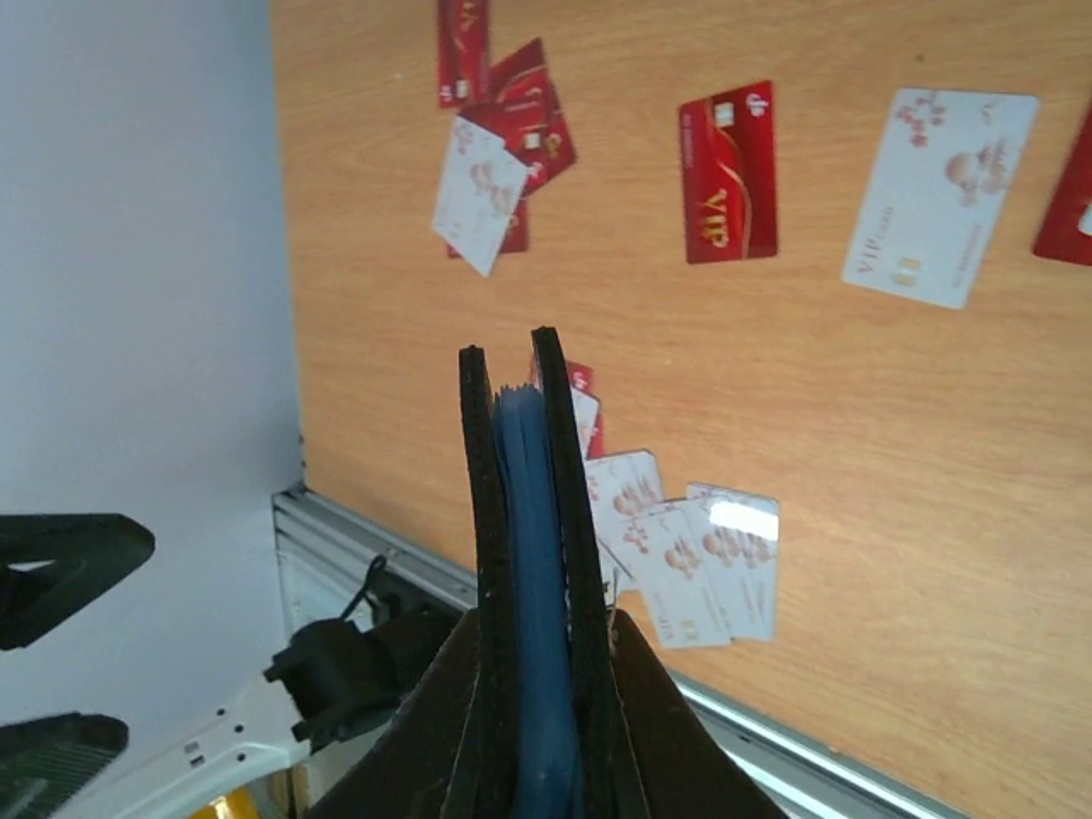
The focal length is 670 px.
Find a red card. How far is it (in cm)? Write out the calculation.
Location: (726, 128)
Opposite edges: (725, 93), (734, 260)
Size in pixels = √((734 - 725)² + (260 - 93)²) = 167 px
Physical size ≈ 8.5 cm
Distance = focal length × physical size / size in pixels = 670 × 8.5 / 167 = 34.1 cm
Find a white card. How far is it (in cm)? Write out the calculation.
Location: (952, 144)
Opposite edges: (872, 169), (1000, 207)
Size in pixels = √((1000 - 872)² + (207 - 169)²) = 134 px
Physical size ≈ 5.4 cm
Distance = focal length × physical size / size in pixels = 670 × 5.4 / 134 = 27.0 cm
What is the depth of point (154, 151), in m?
0.631
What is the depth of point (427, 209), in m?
0.517
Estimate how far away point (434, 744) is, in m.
0.065
